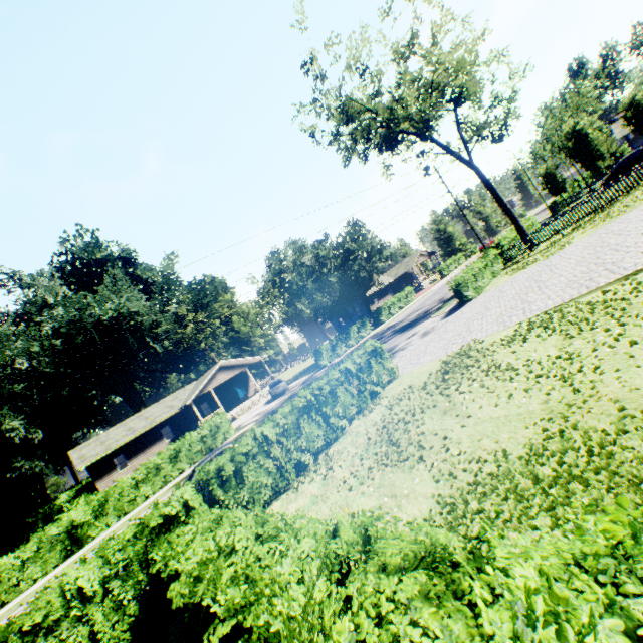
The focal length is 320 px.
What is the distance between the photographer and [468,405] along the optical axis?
24.0ft

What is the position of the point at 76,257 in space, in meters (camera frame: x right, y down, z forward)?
(-41.80, -10.90, 54.94)

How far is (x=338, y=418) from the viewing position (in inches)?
457

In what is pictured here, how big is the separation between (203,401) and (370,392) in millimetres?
32647

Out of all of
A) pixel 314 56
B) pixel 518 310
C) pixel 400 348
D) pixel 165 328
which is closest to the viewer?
pixel 518 310

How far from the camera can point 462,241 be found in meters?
63.8

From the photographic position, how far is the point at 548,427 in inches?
205

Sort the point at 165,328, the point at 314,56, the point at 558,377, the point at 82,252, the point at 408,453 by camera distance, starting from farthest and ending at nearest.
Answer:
1. the point at 82,252
2. the point at 165,328
3. the point at 314,56
4. the point at 408,453
5. the point at 558,377

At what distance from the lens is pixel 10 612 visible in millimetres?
14805

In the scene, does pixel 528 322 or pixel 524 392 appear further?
pixel 528 322

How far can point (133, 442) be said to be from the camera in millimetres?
34719

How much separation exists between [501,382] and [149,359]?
62.3m

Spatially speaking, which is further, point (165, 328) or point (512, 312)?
point (165, 328)

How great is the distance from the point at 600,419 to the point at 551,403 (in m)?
1.13

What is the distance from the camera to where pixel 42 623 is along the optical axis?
6227 mm

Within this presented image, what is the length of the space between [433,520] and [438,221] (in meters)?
67.2

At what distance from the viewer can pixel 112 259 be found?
6000 centimetres

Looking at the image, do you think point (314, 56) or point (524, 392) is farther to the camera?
point (314, 56)

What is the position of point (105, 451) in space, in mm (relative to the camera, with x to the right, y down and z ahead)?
(-21659, 13076, 32312)

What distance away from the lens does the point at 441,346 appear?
14.3m

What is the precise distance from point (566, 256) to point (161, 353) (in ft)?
171

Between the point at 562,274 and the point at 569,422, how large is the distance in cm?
959

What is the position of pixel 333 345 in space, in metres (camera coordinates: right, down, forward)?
(1.28, 2.61, 35.59)
